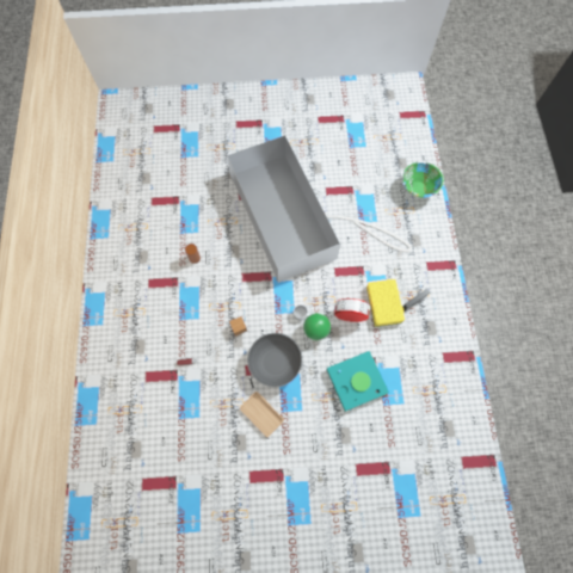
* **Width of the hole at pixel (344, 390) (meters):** 0.020 m
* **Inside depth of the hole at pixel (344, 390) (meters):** 0.006 m
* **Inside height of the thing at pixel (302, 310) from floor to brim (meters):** 0.023 m
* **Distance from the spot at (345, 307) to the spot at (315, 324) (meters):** 0.080 m
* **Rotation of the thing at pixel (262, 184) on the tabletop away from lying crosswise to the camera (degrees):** 67 deg
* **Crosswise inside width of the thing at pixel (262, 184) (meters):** 0.162 m
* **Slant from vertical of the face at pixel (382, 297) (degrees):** 90 deg
